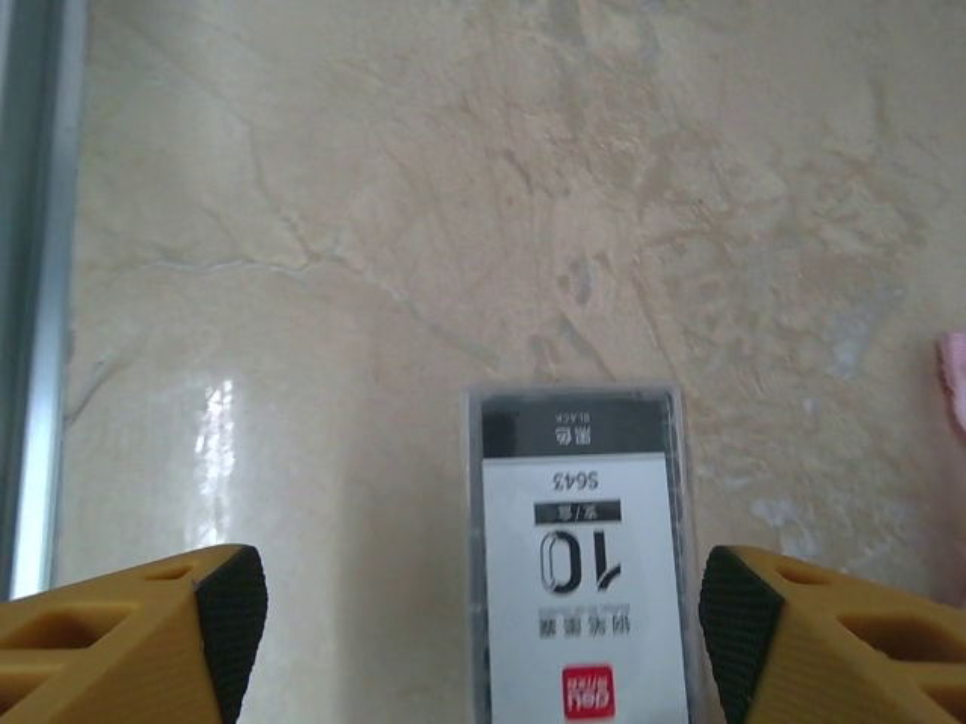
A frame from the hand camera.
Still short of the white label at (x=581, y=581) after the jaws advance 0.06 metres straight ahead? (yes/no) No
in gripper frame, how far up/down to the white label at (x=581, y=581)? Down by 0.046 metres
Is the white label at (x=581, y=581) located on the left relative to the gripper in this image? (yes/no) No
